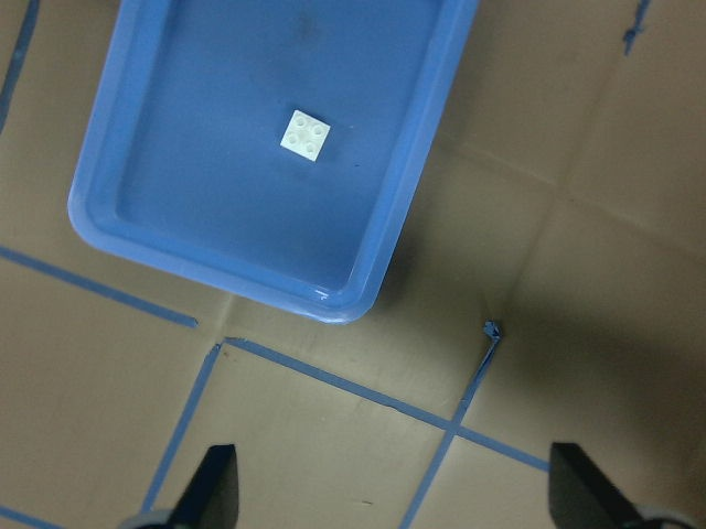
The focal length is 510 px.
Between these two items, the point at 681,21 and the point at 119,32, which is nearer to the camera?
the point at 119,32

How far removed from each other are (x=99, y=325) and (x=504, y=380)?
14.94 inches

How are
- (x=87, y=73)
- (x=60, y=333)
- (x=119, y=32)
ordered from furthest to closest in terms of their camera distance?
(x=60, y=333)
(x=87, y=73)
(x=119, y=32)

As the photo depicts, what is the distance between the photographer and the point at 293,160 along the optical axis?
0.45 m

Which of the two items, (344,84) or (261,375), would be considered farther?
(261,375)

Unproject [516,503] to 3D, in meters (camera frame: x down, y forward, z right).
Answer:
(0.236, 0.510, 0.160)

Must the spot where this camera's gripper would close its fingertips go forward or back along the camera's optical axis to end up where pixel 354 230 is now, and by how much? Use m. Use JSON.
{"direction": "forward", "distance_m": 0.301}

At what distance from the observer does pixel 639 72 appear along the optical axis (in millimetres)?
458

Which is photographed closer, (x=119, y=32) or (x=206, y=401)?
(x=119, y=32)

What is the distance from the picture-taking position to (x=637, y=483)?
514mm

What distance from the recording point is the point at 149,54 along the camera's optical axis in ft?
1.40

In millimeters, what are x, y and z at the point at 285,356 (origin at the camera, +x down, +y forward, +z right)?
(84, 475, -66)

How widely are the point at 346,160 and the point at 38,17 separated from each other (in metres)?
0.28

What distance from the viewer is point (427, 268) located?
0.47 m

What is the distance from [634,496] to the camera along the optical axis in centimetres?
51.6

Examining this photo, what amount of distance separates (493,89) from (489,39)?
0.141 feet

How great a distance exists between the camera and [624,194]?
47.3 centimetres

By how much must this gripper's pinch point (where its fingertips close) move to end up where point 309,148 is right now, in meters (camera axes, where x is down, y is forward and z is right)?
(-0.157, 0.269, -0.051)

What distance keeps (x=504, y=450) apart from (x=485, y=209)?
236 mm

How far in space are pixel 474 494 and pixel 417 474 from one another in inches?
2.45

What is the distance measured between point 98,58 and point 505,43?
34.9 centimetres

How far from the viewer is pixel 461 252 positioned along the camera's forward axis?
18.56 inches

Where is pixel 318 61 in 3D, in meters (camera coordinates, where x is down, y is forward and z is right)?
(-0.177, 0.439, -0.032)

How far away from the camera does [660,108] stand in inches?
18.27

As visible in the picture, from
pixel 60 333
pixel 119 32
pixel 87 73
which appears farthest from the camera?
pixel 60 333

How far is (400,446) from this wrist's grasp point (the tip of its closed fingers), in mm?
355

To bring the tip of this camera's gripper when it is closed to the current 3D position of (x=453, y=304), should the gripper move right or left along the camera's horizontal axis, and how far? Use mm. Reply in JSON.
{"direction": "right", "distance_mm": 79}
